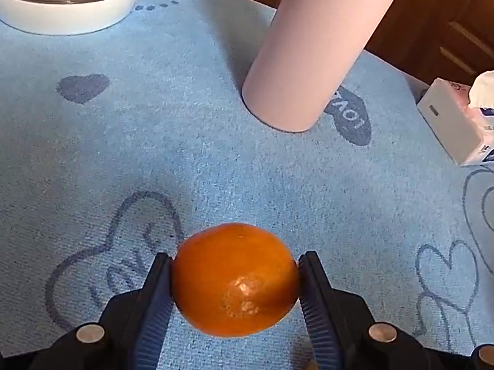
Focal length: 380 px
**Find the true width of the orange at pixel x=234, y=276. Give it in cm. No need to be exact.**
4

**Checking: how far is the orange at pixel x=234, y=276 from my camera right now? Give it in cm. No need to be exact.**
11

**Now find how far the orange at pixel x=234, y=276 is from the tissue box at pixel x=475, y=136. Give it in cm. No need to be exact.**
33

